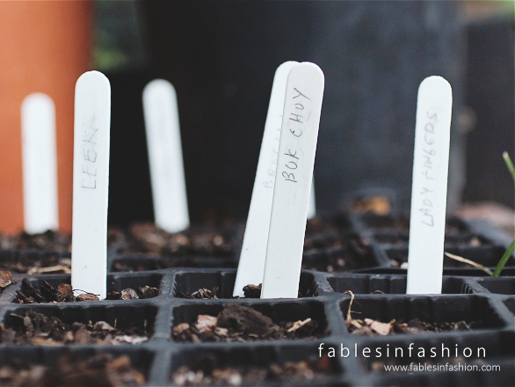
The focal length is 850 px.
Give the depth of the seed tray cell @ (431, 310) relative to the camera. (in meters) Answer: Somewhere near 0.244 meters.
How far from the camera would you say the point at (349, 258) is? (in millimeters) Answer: 316 millimeters, roughly.
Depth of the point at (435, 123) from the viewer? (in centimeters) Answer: It's 25.2 centimeters away.
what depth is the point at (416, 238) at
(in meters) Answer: Depth: 0.259 meters.
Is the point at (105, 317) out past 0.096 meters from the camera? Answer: yes
